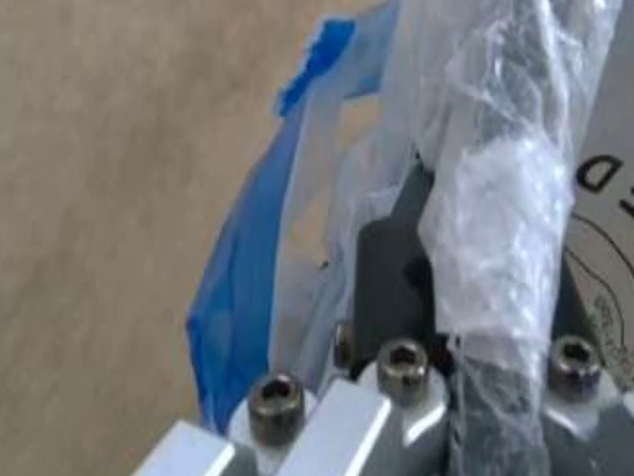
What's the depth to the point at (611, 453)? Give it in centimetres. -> 8.6 cm
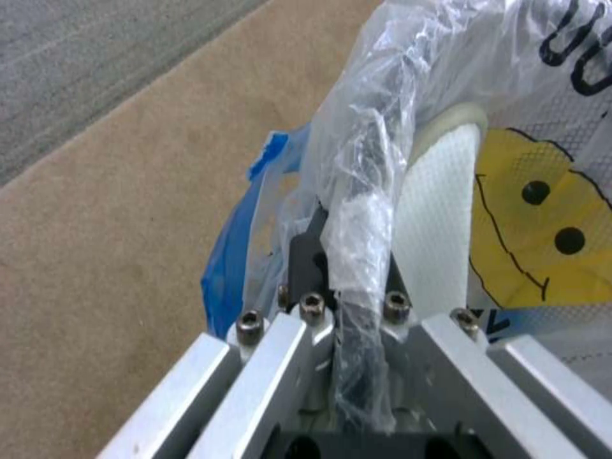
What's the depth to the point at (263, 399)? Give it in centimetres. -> 6.9 cm
